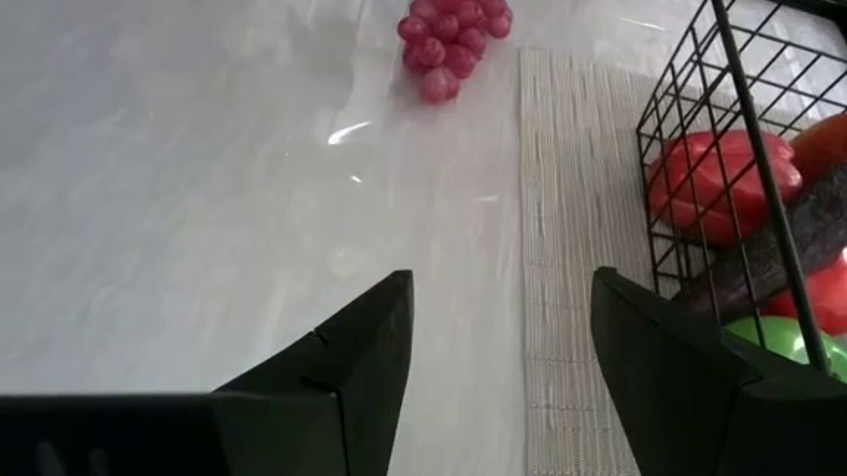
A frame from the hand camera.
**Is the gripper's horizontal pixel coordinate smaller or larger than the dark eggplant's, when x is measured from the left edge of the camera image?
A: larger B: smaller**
B

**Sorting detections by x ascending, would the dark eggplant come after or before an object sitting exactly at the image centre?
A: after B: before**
A

